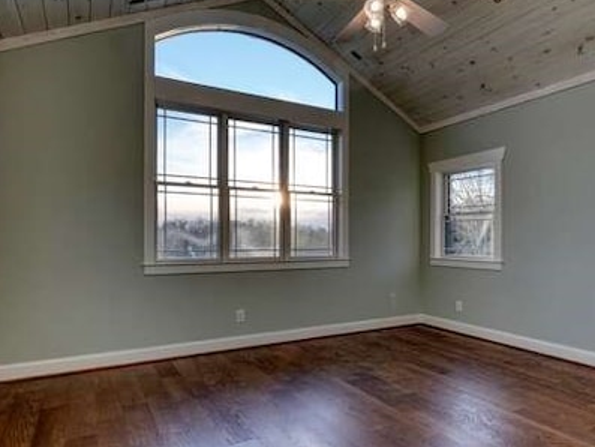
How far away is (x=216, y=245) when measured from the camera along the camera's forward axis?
4575 mm

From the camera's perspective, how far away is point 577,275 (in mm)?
3947

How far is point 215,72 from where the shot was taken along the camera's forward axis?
460cm

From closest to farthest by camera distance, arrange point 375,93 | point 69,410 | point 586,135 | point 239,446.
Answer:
point 239,446, point 69,410, point 586,135, point 375,93

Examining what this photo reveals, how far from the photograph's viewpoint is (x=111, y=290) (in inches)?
159

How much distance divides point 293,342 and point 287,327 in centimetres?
17

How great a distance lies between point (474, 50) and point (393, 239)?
2318 mm

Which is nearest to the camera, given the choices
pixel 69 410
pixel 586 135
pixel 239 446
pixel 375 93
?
pixel 239 446

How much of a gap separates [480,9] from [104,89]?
326 centimetres

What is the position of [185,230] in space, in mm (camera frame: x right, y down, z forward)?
(-1077, 72, 4433)

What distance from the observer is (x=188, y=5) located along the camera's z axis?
4.38 metres

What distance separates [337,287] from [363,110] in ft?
6.93

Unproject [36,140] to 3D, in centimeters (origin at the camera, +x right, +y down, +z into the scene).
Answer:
(-211, -67, 383)

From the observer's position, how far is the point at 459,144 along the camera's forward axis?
518 centimetres

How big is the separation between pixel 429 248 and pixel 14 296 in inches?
171

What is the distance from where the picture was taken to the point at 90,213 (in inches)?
156

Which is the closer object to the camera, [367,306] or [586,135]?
[586,135]

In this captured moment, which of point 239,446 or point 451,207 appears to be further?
point 451,207

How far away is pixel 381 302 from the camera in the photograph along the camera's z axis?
5.42m

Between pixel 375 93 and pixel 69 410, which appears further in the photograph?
pixel 375 93

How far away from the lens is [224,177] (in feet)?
15.1

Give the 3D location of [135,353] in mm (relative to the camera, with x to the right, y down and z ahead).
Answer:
(-1446, 1172, 4102)

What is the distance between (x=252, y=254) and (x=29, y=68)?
2489mm
